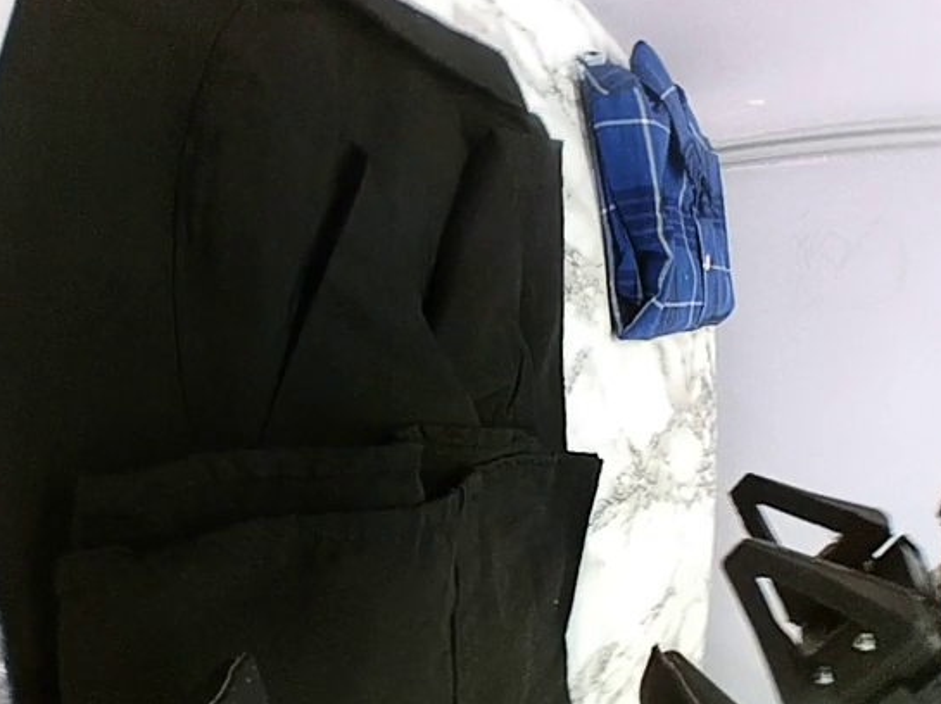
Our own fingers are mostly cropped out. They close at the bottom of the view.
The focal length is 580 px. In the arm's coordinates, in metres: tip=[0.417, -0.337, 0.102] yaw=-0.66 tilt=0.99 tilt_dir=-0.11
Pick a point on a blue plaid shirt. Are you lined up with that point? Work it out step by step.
Blue plaid shirt: pixel (646, 233)
Going straight down, the gripper lands at: (248, 607)
Gap right in the image ≈ 0.277 m
Gap up in the image ≈ 0.154 m
Image right, in the arm's axes = (cos(yaw), sin(yaw)) = (cos(-0.66), sin(-0.66)) = (0.790, -0.613)
Image up, in the arm's axes = (-sin(yaw), cos(yaw)) = (0.613, 0.790)
Move = gap right · image right + gap up · image up = 0.277 · (0.790, -0.613) + 0.154 · (0.613, 0.790) = (0.313, -0.048) m
Target = tip + move = (0.417, -0.337) + (0.313, -0.048) = (0.730, -0.385) m
Length of the move = √(0.313² + (-0.048)²) = 0.317 m
Lined up (within 0.02 m)? 0.317 ≥ 0.02, so no
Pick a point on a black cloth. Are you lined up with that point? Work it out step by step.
Black cloth: pixel (270, 213)
Going straight down, the gripper lands at: (248, 607)
Gap right in the image ≈ 0.014 m
Gap up in the image ≈ 0.104 m
Image right, in the arm's axes = (cos(yaw), sin(yaw)) = (cos(-0.66), sin(-0.66)) = (0.790, -0.613)
Image up, in the arm's axes = (-sin(yaw), cos(yaw)) = (0.613, 0.790)
Move = gap right · image right + gap up · image up = 0.014 · (0.790, -0.613) + 0.104 · (0.613, 0.790) = (0.075, 0.074) m
Target = tip + move = (0.417, -0.337) + (0.075, 0.074) = (0.492, -0.263) m
Length of the move = √(0.075² + 0.074²) = 0.105 m
Lined up (within 0.02 m)? 0.105 ≥ 0.02, so no
